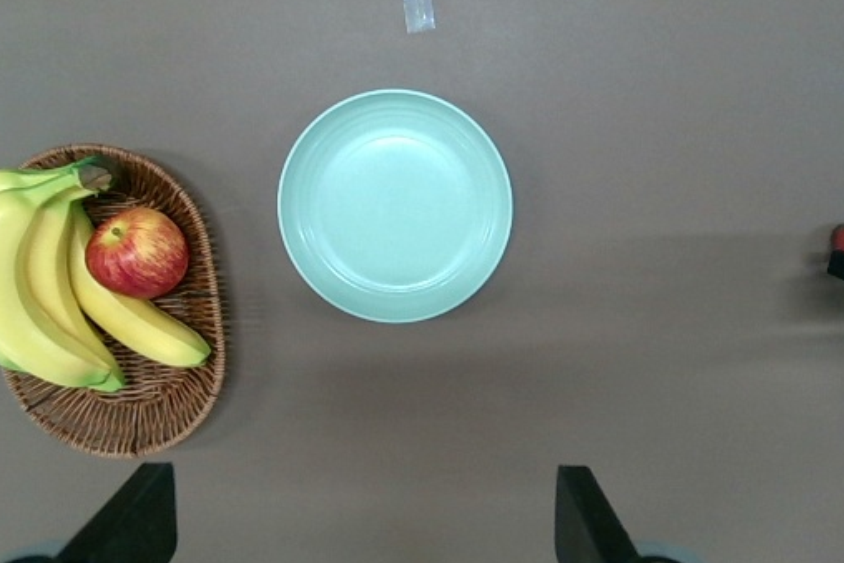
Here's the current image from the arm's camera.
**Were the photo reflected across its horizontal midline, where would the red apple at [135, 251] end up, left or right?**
left

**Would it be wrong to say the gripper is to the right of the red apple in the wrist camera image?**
no

